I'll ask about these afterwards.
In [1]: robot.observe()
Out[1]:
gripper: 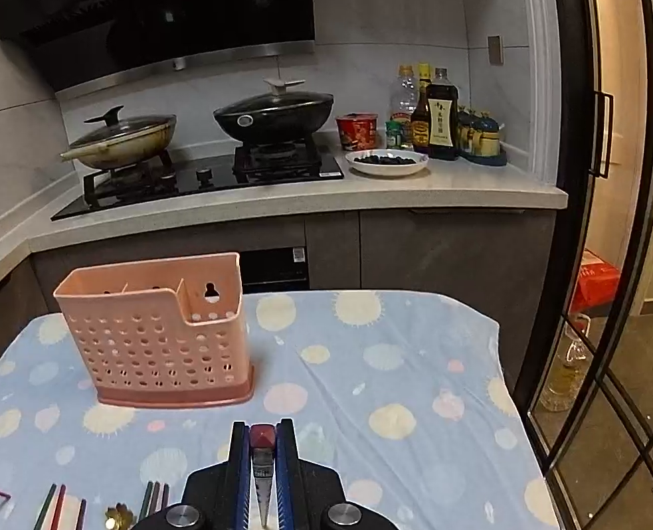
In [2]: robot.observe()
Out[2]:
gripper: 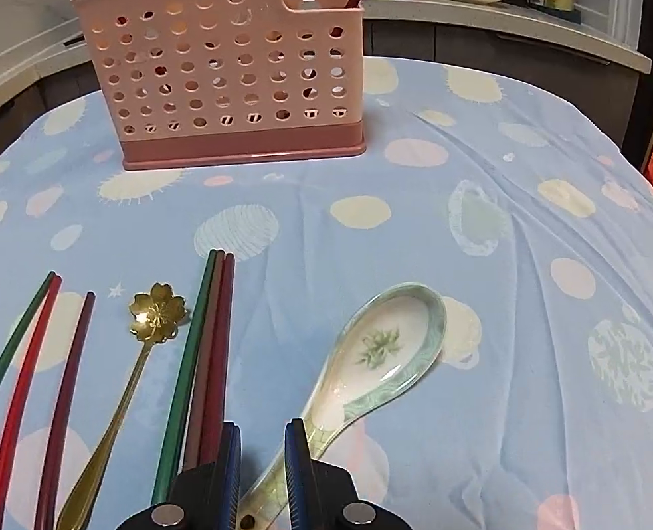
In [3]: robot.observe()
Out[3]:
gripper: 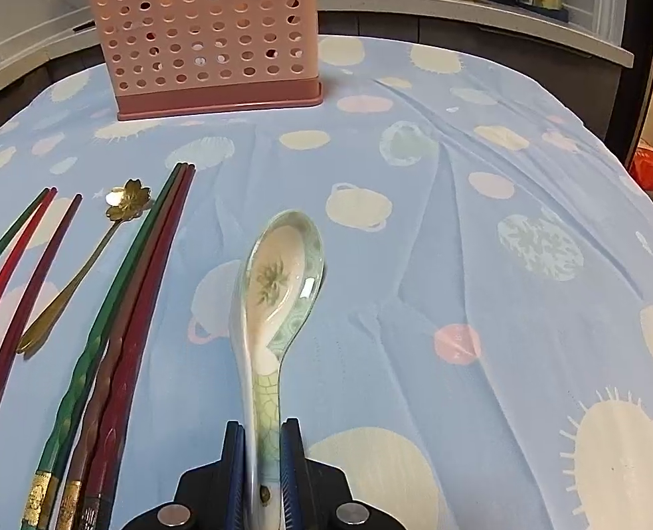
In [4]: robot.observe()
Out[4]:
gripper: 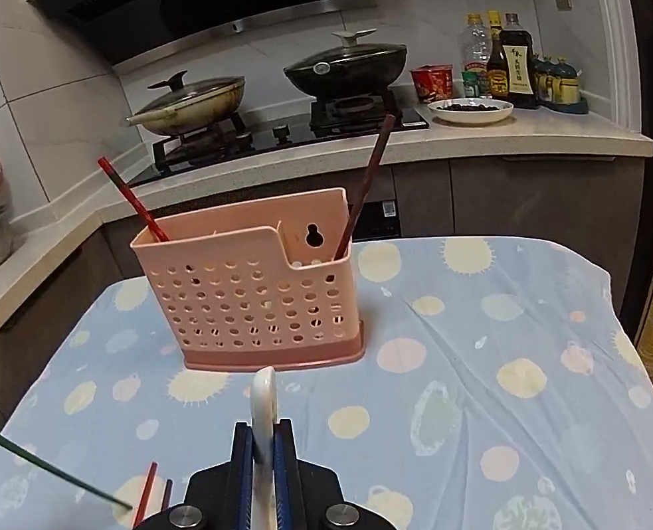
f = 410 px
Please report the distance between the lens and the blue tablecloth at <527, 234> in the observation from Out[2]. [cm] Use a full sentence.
The camera's distance to the blue tablecloth at <527, 234> in the observation from Out[2] comes out to 22.0 cm.
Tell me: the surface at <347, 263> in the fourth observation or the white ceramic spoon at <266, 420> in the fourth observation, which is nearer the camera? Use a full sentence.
Comparing the surface at <347, 263> in the fourth observation with the white ceramic spoon at <266, 420> in the fourth observation, the nearer to the camera is the white ceramic spoon at <266, 420> in the fourth observation.
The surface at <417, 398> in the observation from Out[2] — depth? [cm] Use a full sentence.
The surface at <417, 398> in the observation from Out[2] is at a depth of 14.7 cm.
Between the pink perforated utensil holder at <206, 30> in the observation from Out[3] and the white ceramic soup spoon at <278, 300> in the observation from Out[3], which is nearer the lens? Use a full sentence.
Of the pink perforated utensil holder at <206, 30> in the observation from Out[3] and the white ceramic soup spoon at <278, 300> in the observation from Out[3], the one nearer the lens is the white ceramic soup spoon.
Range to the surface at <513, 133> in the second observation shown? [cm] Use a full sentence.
Looking through the camera, the surface at <513, 133> in the second observation shown is about 32.6 cm away.
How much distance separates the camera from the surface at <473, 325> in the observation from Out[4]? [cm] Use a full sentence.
From the look of it, the surface at <473, 325> in the observation from Out[4] is 38.8 cm from the camera.
